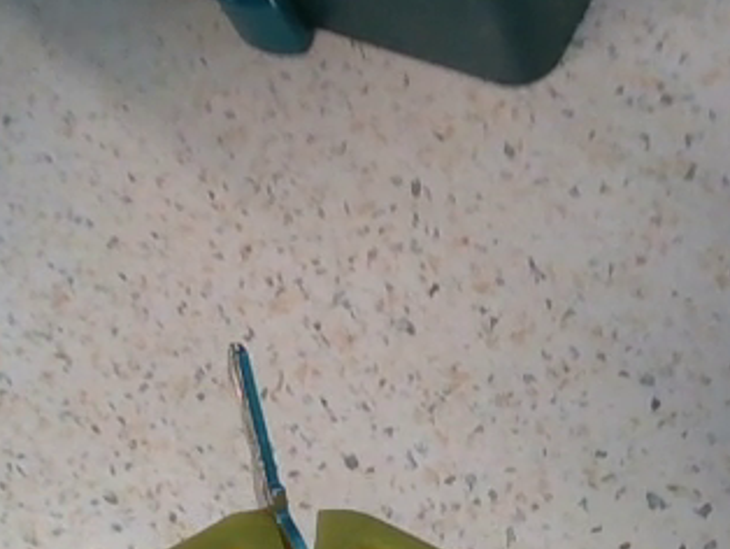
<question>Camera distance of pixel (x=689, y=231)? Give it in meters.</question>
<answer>0.222 meters.</answer>
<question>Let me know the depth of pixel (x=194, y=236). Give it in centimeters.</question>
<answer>26.8 centimeters.</answer>
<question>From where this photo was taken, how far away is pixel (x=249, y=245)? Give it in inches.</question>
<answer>10.3 inches.</answer>
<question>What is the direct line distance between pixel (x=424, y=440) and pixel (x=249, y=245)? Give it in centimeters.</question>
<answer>7.6 centimeters.</answer>
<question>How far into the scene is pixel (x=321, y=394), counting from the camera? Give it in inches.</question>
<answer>9.4 inches.</answer>
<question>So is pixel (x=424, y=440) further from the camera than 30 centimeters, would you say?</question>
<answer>Nope.</answer>
